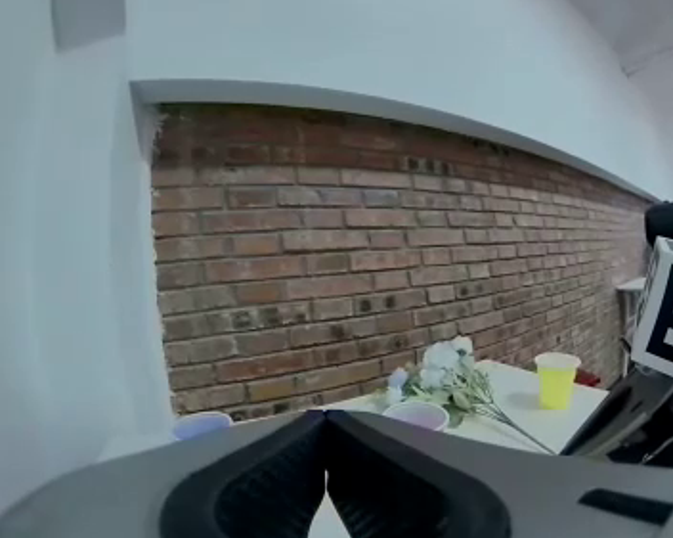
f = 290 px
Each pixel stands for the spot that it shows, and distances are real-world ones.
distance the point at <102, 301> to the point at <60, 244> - 11.9 cm
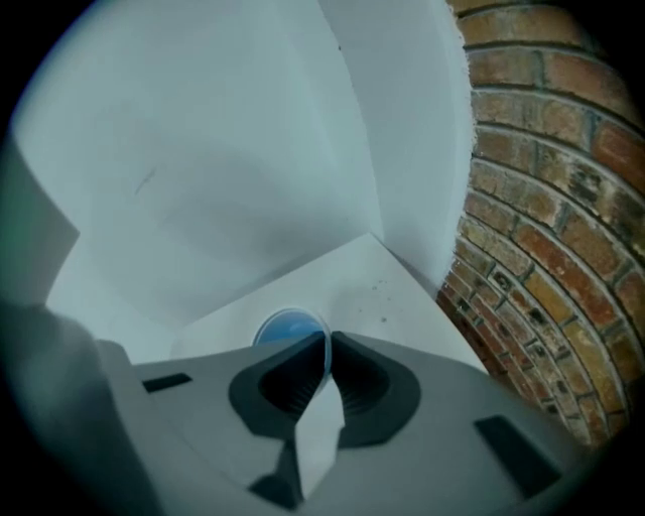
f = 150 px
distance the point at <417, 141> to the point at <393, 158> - 4.7 cm
